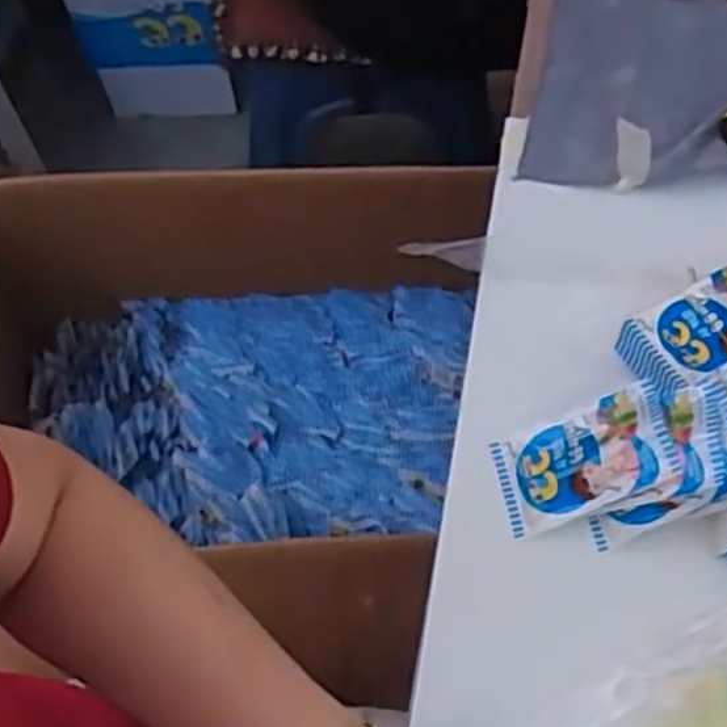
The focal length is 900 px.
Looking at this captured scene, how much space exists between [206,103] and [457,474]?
119.9cm

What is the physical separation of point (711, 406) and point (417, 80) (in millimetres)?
705

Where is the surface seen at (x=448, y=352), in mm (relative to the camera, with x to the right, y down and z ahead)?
(86, -8, 874)

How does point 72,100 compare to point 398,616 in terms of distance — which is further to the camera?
point 72,100

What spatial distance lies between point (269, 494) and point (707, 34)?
536 mm

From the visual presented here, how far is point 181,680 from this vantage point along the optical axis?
0.387 m

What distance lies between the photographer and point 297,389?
88.3cm

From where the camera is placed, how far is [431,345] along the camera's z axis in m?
0.882

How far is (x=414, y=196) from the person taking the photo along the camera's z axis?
80.1cm

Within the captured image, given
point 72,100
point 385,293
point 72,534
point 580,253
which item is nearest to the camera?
point 72,534

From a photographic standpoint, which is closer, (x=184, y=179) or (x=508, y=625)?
(x=508, y=625)

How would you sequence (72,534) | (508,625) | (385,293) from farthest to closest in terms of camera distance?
(385,293)
(508,625)
(72,534)

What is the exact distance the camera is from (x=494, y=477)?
1.735 feet

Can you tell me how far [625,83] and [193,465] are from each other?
0.494m

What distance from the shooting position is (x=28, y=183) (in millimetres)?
804

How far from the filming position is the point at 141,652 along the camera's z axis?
39.7cm

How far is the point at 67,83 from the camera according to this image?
157.7 centimetres

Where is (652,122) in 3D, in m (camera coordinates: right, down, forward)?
(0.220, -0.178, 0.674)

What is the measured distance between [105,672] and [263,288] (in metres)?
0.552

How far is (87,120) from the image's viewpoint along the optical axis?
162.7 cm

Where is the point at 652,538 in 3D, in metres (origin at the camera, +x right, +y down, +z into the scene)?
(0.166, 0.101, 0.487)

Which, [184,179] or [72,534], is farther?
[184,179]

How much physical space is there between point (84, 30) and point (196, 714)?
132.5 centimetres
